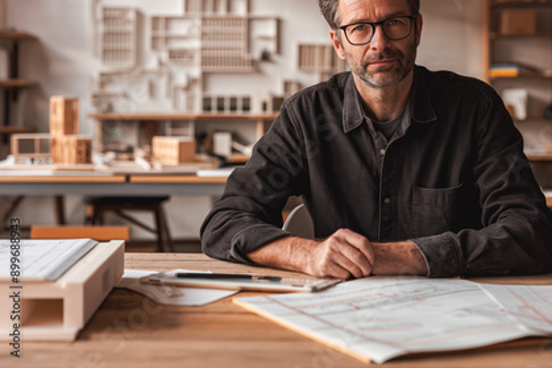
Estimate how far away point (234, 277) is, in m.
1.271
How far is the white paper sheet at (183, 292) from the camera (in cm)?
118.0
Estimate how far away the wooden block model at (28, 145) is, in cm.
428.1
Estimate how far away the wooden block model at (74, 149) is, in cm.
408.2
